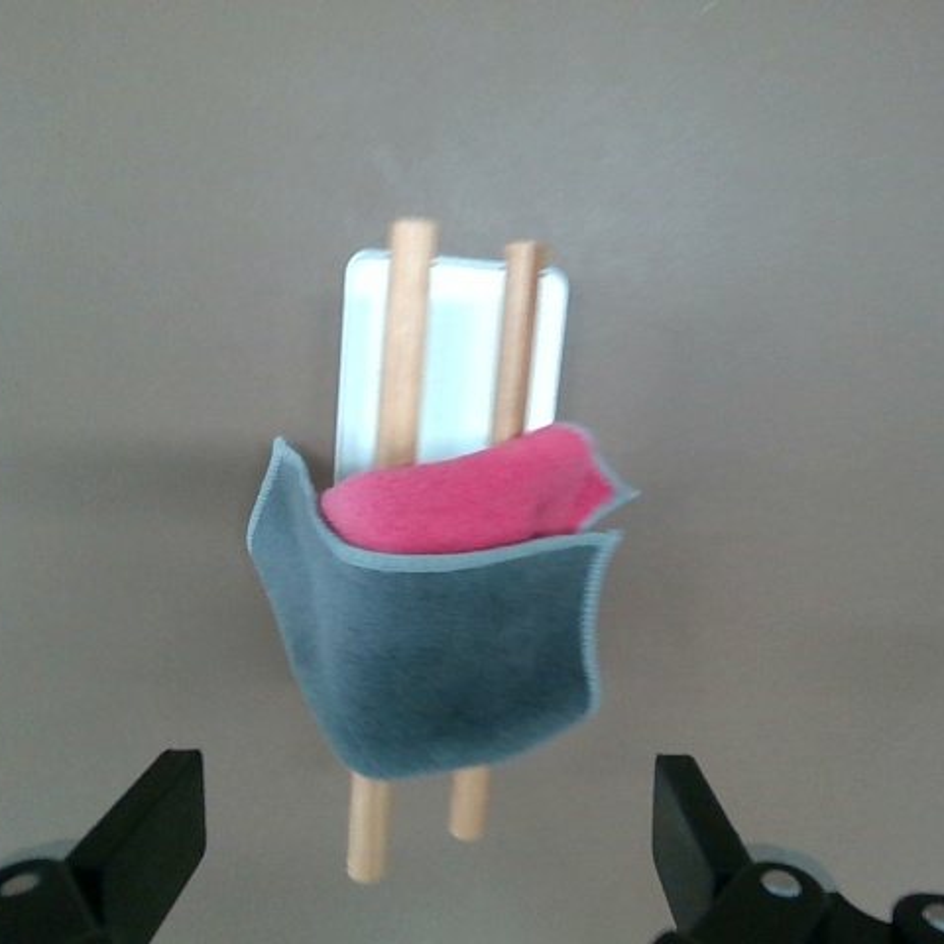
| the fabric at (x=437, y=663) ahead of fingertips along the approach axis | 0.106 m |
